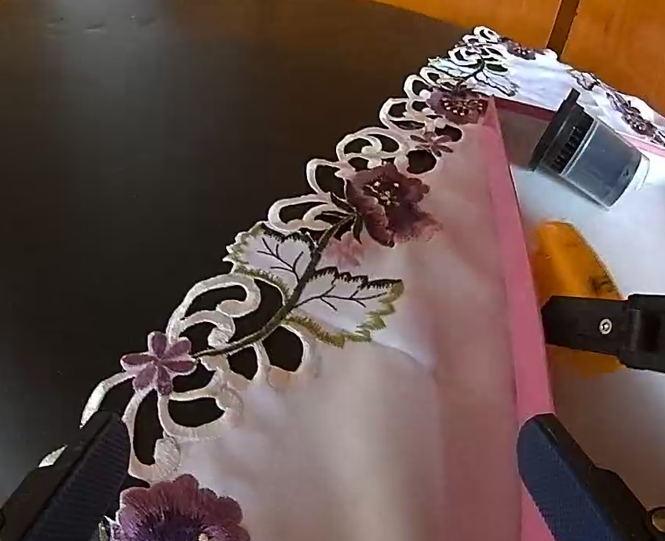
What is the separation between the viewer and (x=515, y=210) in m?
0.206

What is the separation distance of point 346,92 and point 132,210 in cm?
17.9

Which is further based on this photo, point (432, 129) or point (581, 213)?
point (432, 129)

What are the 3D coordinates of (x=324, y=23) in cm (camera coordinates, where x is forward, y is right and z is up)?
(43.1, -0.7, 24.2)

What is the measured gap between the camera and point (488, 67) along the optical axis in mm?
390

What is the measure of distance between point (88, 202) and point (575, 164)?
0.268m

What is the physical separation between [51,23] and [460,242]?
0.505 m

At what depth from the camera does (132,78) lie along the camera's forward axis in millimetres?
330

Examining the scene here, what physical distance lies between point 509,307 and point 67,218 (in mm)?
217

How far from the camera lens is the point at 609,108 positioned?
37.4 cm

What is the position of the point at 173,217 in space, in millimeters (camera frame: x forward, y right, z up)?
(227, -78, 26)

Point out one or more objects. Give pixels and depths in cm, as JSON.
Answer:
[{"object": "embroidered floral cloth", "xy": [374, 435], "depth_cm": 15.8}, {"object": "dark table", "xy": [75, 168], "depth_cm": 25.0}]

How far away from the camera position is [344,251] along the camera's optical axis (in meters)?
0.219

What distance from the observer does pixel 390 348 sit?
184mm

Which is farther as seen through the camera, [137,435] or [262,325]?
[262,325]

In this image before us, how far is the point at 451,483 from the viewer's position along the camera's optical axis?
0.148 metres

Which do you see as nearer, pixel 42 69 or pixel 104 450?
pixel 104 450

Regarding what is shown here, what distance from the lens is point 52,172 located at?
0.815 feet
